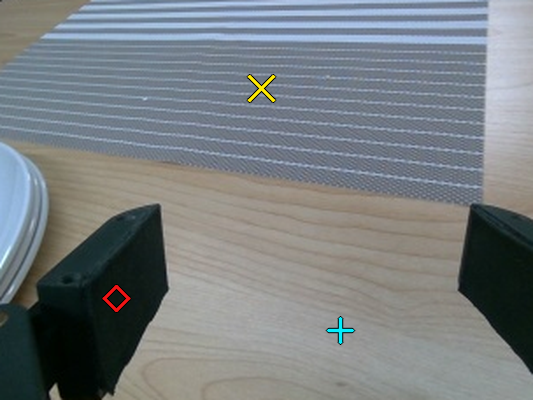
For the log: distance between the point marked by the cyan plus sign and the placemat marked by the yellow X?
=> 18.9 cm
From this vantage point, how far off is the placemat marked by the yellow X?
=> 28.4 cm
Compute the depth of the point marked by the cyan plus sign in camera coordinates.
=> 15.8 cm
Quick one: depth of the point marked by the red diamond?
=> 7.2 cm
